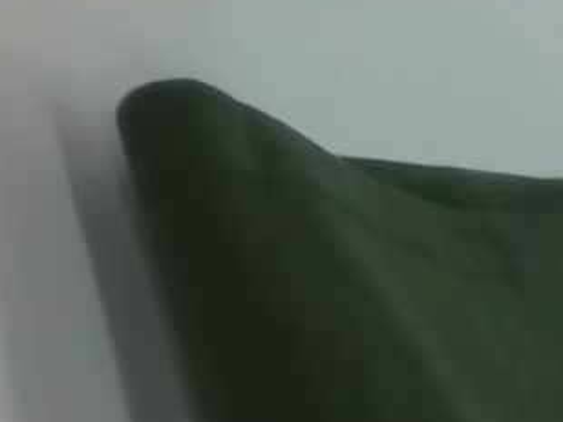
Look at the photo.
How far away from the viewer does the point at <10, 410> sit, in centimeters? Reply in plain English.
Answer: Measured from the camera, the point at <10, 410> is 18.0 cm away.
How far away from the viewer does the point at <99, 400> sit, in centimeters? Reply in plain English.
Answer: Measured from the camera, the point at <99, 400> is 19.2 cm away.
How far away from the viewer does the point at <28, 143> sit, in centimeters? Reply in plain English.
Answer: Measured from the camera, the point at <28, 143> is 20.7 cm away.
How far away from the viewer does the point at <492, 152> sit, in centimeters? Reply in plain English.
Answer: Measured from the camera, the point at <492, 152> is 31.6 cm away.
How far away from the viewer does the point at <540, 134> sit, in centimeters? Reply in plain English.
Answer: Measured from the camera, the point at <540, 134> is 33.9 cm away.
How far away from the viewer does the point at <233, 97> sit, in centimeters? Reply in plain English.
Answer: Measured from the camera, the point at <233, 97> is 23.3 cm away.
